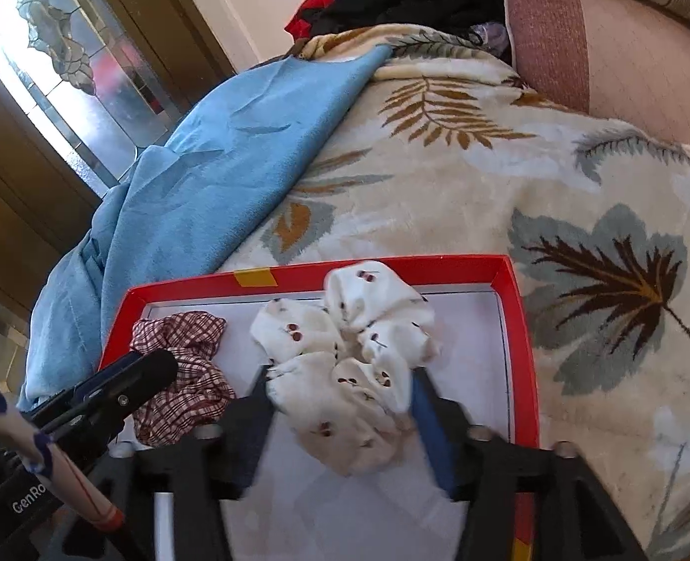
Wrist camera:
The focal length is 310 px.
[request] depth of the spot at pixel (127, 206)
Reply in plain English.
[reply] Relative to the camera, the spot at pixel (127, 206) sits at a depth of 0.278 meters.
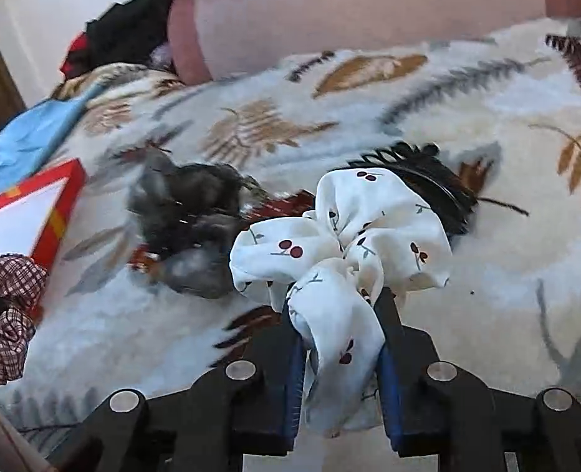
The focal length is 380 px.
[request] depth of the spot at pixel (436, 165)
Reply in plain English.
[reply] Relative to the camera, the spot at pixel (436, 165) sits at a depth of 0.239 meters.
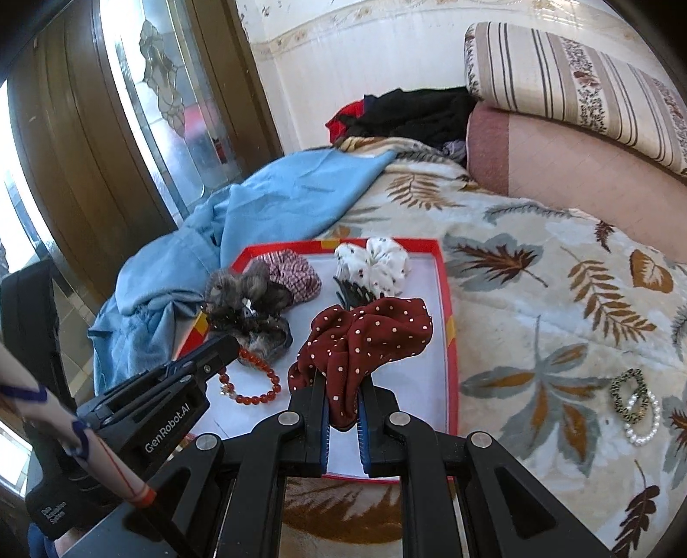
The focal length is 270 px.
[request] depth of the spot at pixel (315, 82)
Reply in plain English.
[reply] Relative to the camera, the spot at pixel (315, 82) sits at a depth of 0.870 meters.
